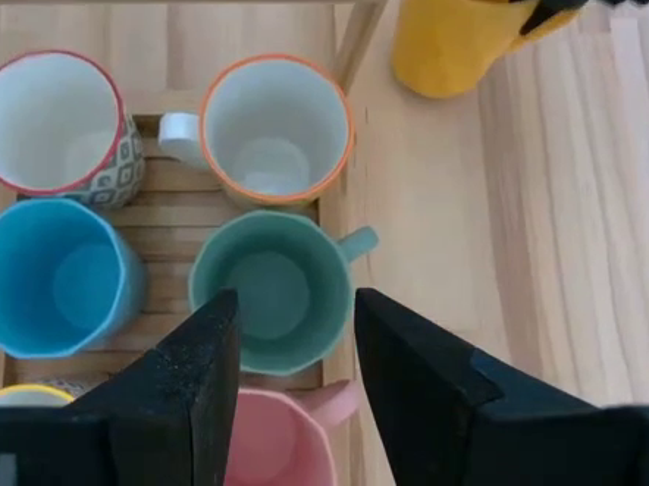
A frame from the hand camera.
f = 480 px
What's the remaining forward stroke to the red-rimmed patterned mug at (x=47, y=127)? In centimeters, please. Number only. 22.7
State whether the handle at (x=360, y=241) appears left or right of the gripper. right
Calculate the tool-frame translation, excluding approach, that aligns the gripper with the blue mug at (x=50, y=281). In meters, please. left: 0.160 / down: 0.102
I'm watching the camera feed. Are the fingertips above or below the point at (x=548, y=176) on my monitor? Below
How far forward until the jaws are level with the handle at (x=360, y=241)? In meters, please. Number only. 0.162
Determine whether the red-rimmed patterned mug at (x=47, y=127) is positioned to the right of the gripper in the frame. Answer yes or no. No
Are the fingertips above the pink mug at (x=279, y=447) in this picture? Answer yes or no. Yes
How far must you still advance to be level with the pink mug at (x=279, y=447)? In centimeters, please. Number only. 16.1
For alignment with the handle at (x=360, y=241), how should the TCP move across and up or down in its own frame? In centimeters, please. right: 4.8 / down: 5.1
